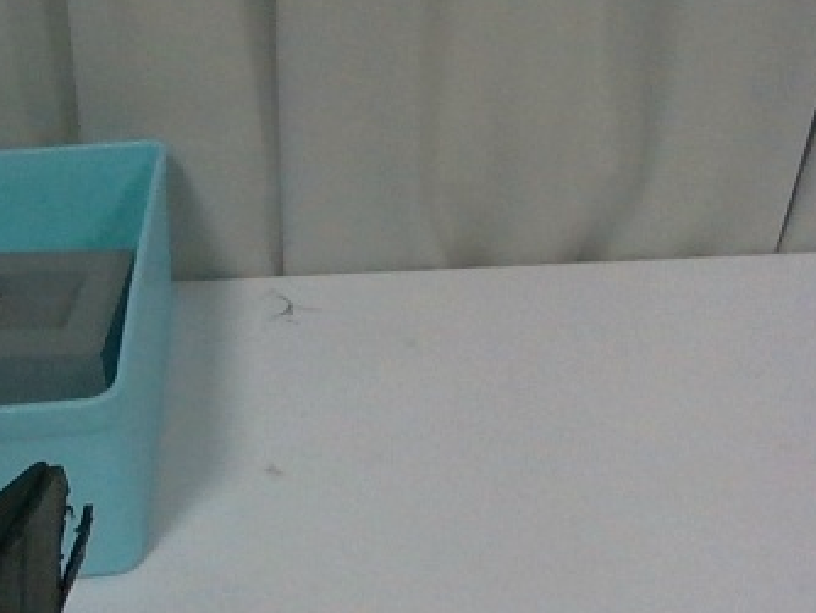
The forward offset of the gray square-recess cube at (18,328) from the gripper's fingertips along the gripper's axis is 30.0 cm.
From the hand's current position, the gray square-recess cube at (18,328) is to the left.
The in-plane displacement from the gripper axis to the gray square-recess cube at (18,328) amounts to 16.2 cm to the left and 18.9 cm down.
